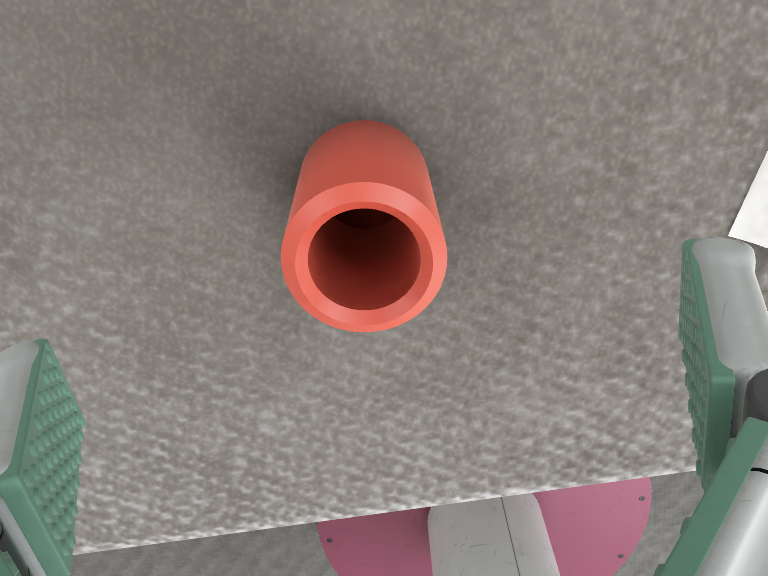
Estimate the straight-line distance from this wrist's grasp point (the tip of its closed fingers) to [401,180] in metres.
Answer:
0.047

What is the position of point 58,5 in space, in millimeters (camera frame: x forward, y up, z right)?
(209, 85, -97)

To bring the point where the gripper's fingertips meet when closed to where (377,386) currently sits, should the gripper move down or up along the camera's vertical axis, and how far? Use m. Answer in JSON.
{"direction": "down", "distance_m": 0.029}

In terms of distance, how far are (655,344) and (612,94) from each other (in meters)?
0.101

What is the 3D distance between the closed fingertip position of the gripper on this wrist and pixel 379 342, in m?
0.110

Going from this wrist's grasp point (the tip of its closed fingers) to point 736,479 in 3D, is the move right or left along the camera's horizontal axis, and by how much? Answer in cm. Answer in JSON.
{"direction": "right", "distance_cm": 4.9}

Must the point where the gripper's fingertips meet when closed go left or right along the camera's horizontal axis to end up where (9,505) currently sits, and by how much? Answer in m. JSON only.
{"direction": "left", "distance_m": 0.058}

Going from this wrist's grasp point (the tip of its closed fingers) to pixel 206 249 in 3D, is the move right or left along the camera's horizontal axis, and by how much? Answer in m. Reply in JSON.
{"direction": "left", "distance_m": 0.059}

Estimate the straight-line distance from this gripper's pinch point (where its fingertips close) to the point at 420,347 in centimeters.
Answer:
11.3

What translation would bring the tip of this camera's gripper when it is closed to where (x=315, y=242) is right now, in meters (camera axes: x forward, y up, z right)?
(0.047, 0.024, -0.016)

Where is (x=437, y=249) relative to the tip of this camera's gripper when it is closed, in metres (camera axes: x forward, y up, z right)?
(0.024, 0.021, 0.018)

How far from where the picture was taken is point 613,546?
101.6cm

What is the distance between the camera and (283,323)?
0.263 m

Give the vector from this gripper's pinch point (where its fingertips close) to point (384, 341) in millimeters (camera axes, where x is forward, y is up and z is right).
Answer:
(110, -10, 4)

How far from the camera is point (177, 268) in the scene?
251mm

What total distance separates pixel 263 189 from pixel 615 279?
0.132 metres

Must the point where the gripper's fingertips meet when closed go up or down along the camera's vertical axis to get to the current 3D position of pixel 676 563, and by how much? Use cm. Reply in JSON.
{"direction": "down", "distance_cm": 2.1}

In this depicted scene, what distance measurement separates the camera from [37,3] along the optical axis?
0.208 meters

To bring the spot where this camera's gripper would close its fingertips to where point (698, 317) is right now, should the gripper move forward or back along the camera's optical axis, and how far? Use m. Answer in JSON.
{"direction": "back", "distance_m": 0.035}

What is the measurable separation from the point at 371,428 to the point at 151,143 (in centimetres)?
14.0
